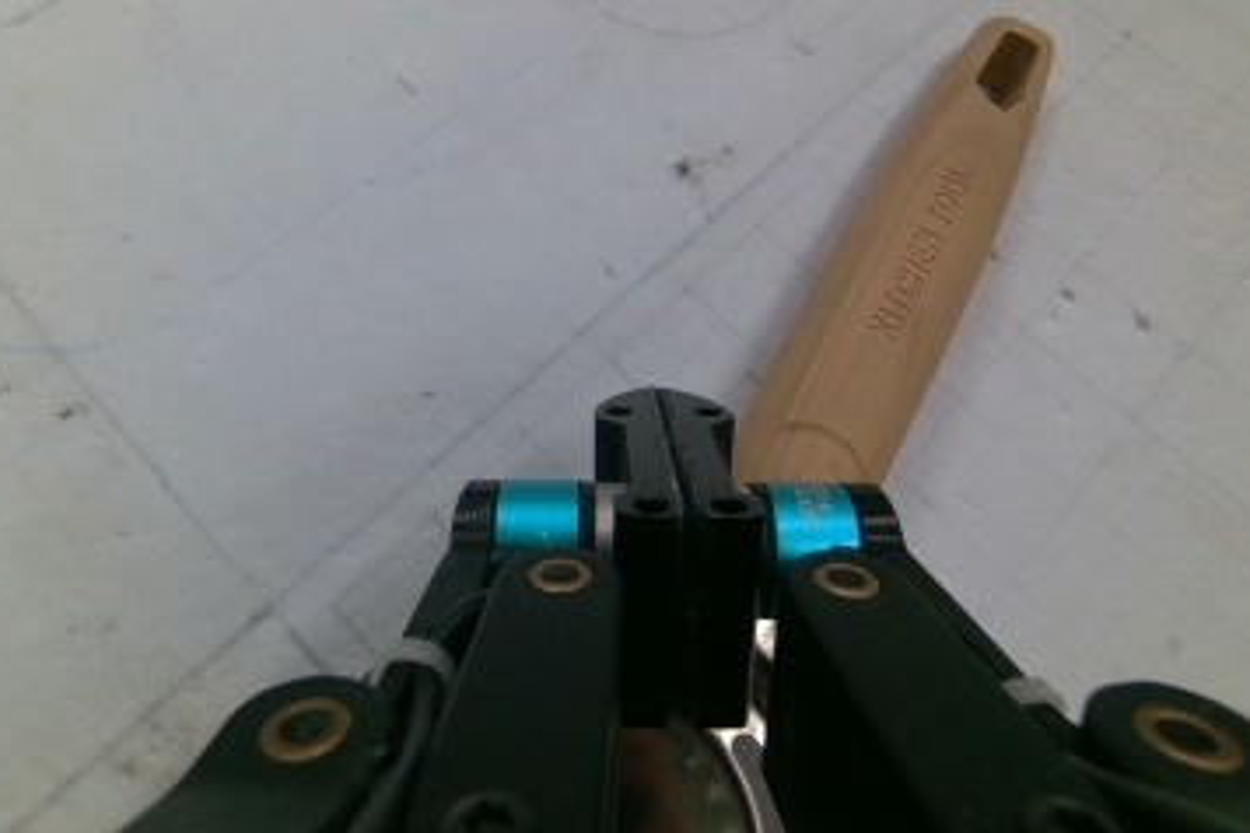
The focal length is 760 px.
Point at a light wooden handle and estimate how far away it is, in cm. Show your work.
Location: (912, 264)
Edge pixels: (846, 232), (969, 293)
Apparent size = √((969 - 846)² + (293 - 232)²) = 137 px
Physical size ≈ 2.3 cm
Depth = focal length · physical size / apparent size = 760 · 2.3 / 137 = 12.8 cm
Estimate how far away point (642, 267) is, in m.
0.136
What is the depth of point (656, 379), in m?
0.128
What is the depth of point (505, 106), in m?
0.147
